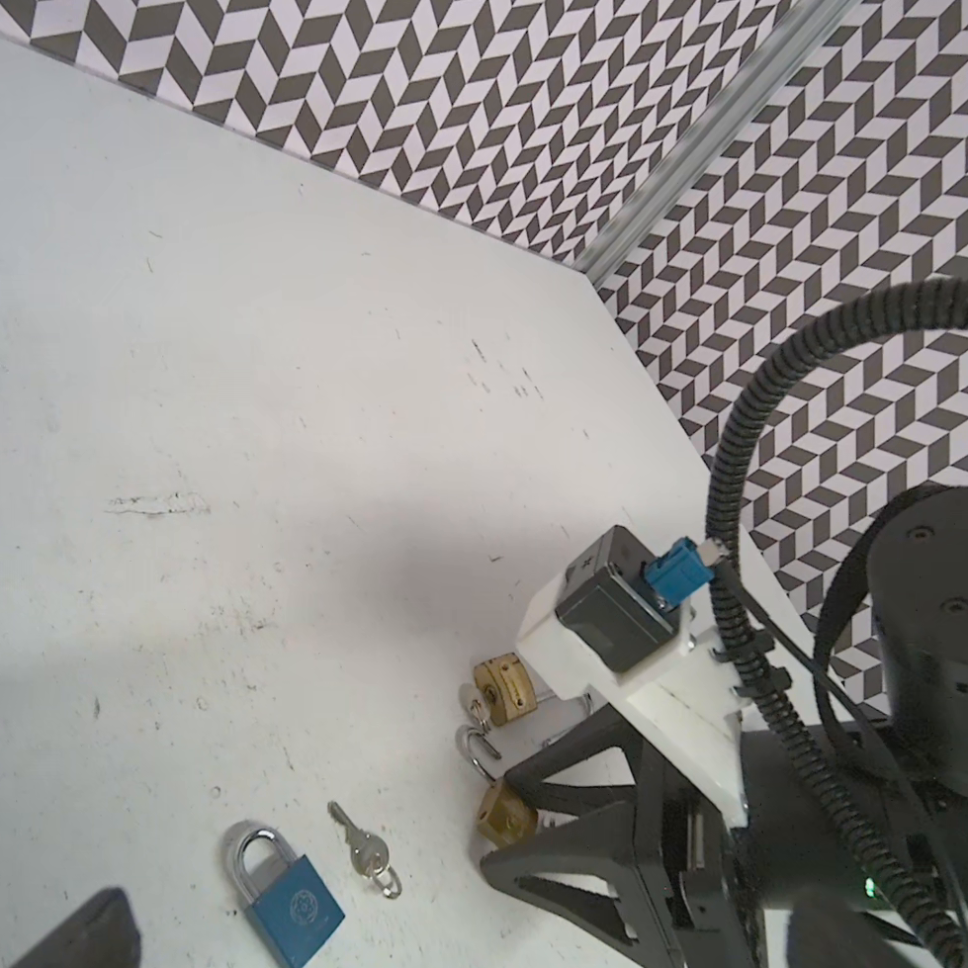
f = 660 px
Question: Scanning this photo from bottom to top, which do you reach first, the brass padlock @ 505,683 or the key @ 367,848?
(A) the brass padlock (B) the key
Answer: (B)

Question: A scan reads the image's pixels row by row starting from the bottom. Which does it reach first, the brass padlock @ 505,683 or the key @ 367,848?
(A) the key (B) the brass padlock
Answer: (A)

